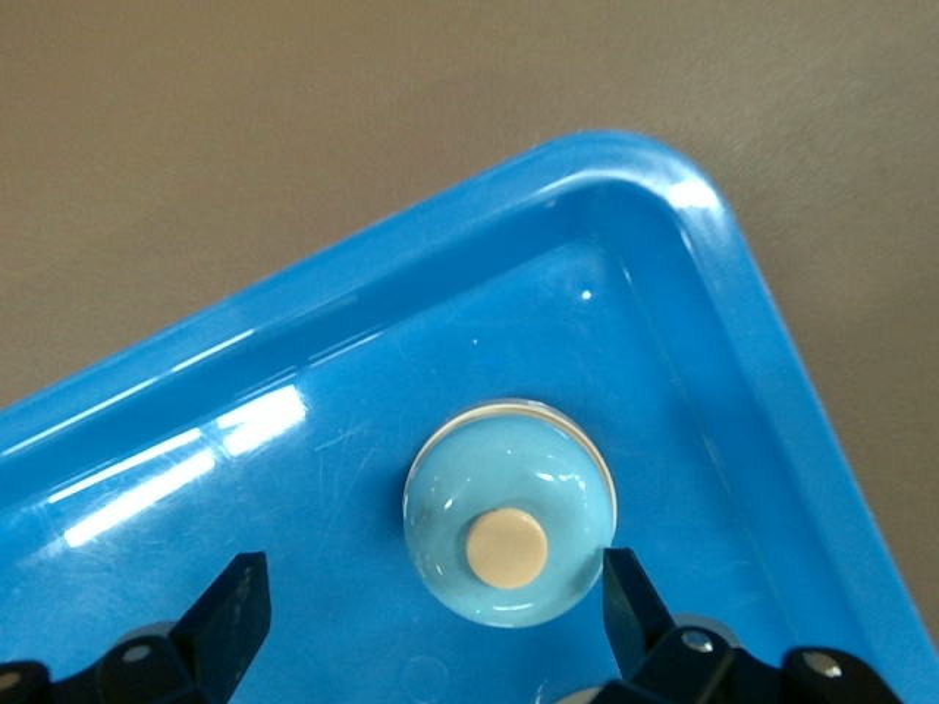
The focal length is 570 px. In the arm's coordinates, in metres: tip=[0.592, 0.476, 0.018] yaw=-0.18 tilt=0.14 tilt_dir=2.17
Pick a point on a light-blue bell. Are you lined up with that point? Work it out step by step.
Light-blue bell: at (508, 534)
Going straight down, the gripper lands at: (435, 560)
Gap right in the picture ≈ 0.021 m
Gap up in the picture ≈ 0.016 m
Picture right, in the arm's axes = (cos(yaw), sin(yaw)) = (cos(-0.18), sin(-0.18)) = (0.984, -0.179)
Picture up, in the arm's axes = (-sin(yaw), cos(yaw)) = (0.179, 0.984)
Move = gap right × picture right + gap up × picture up = 0.021 × (0.984, -0.179) + 0.016 × (0.179, 0.984) = (0.024, 0.012) m
Goal = tip + move = (0.592, 0.476) + (0.024, 0.012) = (0.616, 0.488) m
Length of the move = √(0.024² + 0.012²) = 0.027 m
Lined up (within 0.02 m)? 0.027 ≥ 0.02, so no
